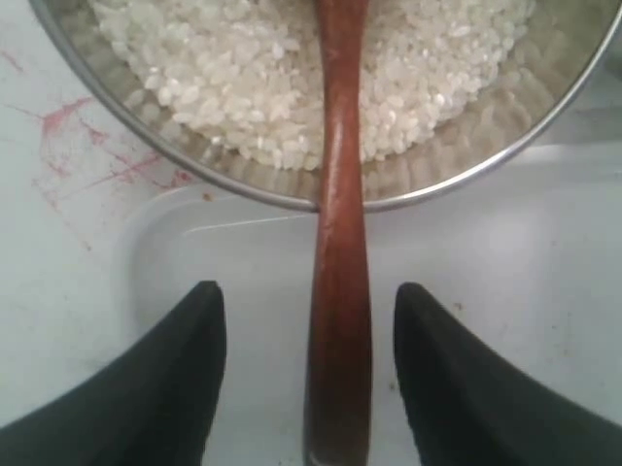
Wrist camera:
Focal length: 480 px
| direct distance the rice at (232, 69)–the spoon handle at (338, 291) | 6.1 cm |
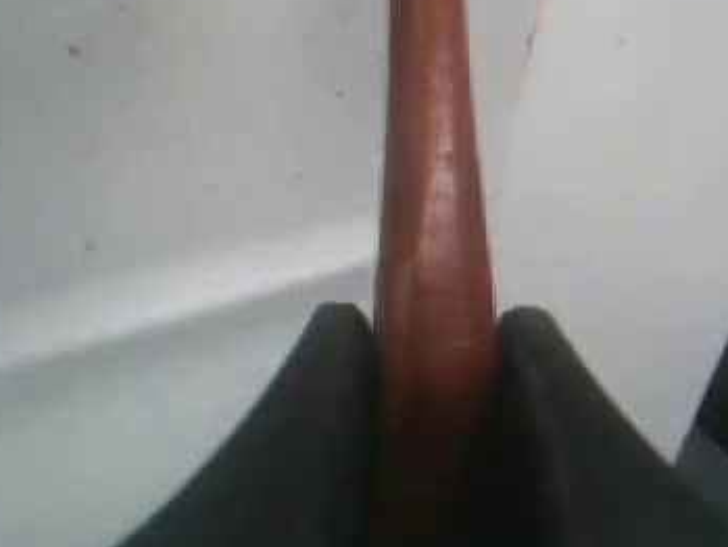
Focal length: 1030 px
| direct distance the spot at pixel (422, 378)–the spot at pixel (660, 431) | 51.3 cm |
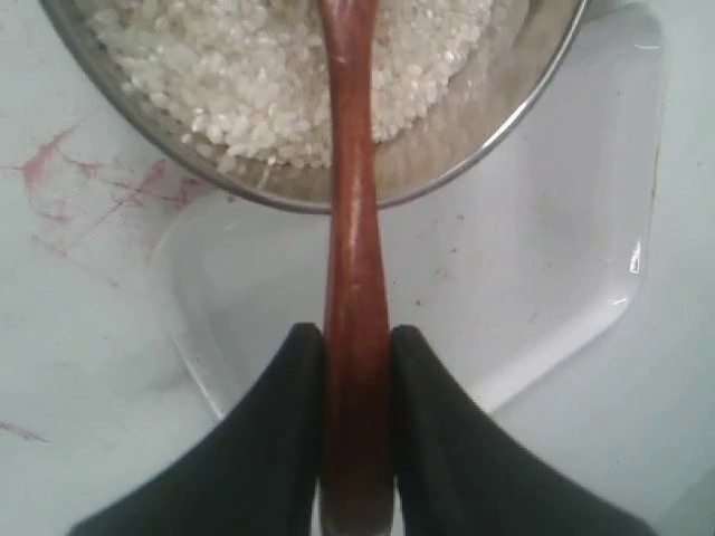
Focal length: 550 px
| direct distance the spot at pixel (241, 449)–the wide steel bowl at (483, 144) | 10.6 cm |
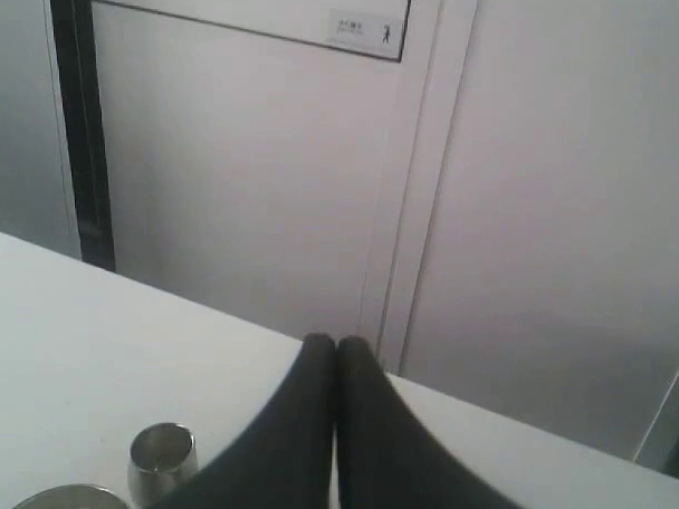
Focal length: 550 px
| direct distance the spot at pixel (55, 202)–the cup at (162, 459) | 102.4 cm |
